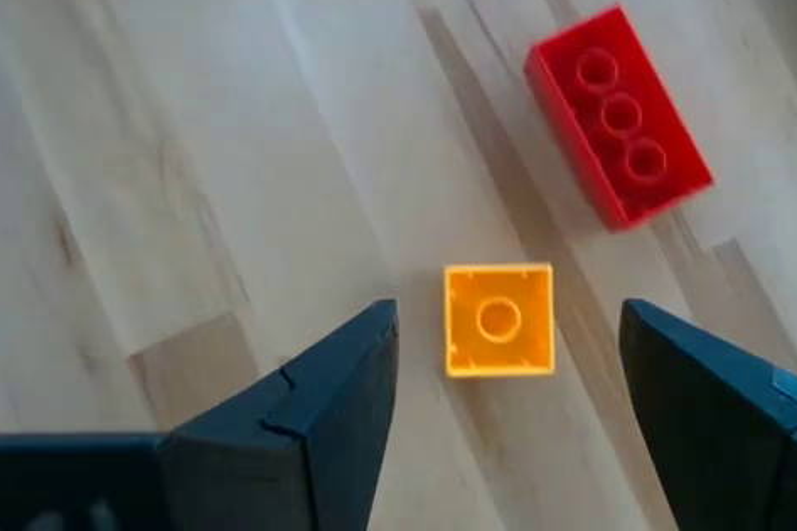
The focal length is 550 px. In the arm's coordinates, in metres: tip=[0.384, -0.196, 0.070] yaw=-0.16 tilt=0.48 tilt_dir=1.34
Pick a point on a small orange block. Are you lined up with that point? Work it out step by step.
Small orange block: at (499, 321)
Where the gripper would land: (492, 314)
Error right in the picture ≈ 0.002 m
Error up in the picture ≈ -0.003 m
Picture right, in the arm's axes = (cos(yaw), sin(yaw)) = (cos(-0.16), sin(-0.16)) = (0.987, -0.159)
Picture up, in the arm's axes = (-sin(yaw), cos(yaw)) = (0.159, 0.987)
Move = error right × picture right + error up × picture up = 0.002 × (0.987, -0.159) + (-0.003) × (0.159, 0.987) = (0.001, -0.003) m
Target = tip + move = (0.384, -0.196) + (0.001, -0.003) = (0.385, -0.199) m
Distance to move = √(0.001² + (-0.003)²) = 0.003 m
Lined up (within 0.02 m)? 0.003 < 0.02, so yes
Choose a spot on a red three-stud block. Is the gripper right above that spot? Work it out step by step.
Red three-stud block: at (620, 113)
Where the gripper would land: (492, 314)
Error right in the picture ≈ 0.040 m
Error up in the picture ≈ 0.062 m
Picture right, in the arm's axes = (cos(yaw), sin(yaw)) = (cos(-0.16), sin(-0.16)) = (0.987, -0.159)
Picture up, in the arm's axes = (-sin(yaw), cos(yaw)) = (0.159, 0.987)
Move = error right × picture right + error up × picture up = 0.040 × (0.987, -0.159) + 0.062 × (0.159, 0.987) = (0.049, 0.055) m
Target = tip + move = (0.384, -0.196) + (0.049, 0.055) = (0.433, -0.141) m
Distance to move = √(0.049² + 0.055²) = 0.074 m
Lined up (within 0.02 m)? 0.074 ≥ 0.02, so no
